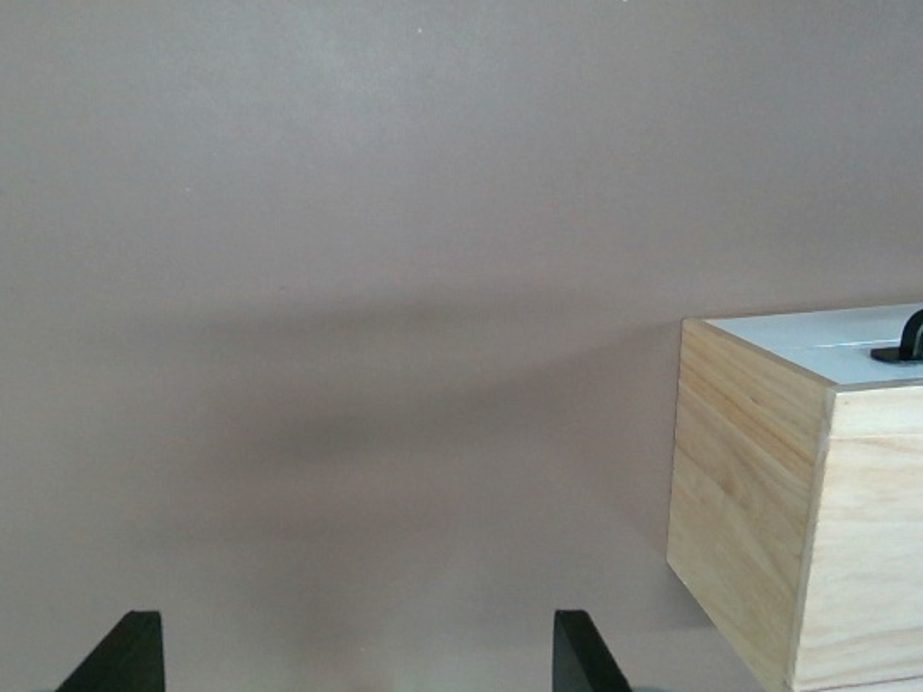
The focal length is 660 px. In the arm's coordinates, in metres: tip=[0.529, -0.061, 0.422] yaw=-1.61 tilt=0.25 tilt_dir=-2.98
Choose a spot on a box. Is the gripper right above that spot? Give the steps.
Box: pixel (809, 494)
Where the gripper would land: (363, 286)
Offset right in the picture ≈ 0.291 m
Offset up in the picture ≈ -0.109 m
Picture right, in the arm's axes = (cos(yaw), sin(yaw)) = (cos(-1.61), sin(-1.61)) = (-0.039, -0.999)
Picture up, in the arm's axes = (-sin(yaw), cos(yaw)) = (0.999, -0.039)
Move = offset right * picture right + offset up * picture up = 0.291 * (-0.039, -0.999) + (-0.109) * (0.999, -0.039) = (-0.120, -0.286) m
New position = tip + move = (0.529, -0.061) + (-0.120, -0.286) = (0.409, -0.347) m
Distance to move = sqrt((-0.120)^2 + (-0.286)^2) = 0.310 m
Lined up (within 0.02 m)? 0.310 >= 0.02, so no
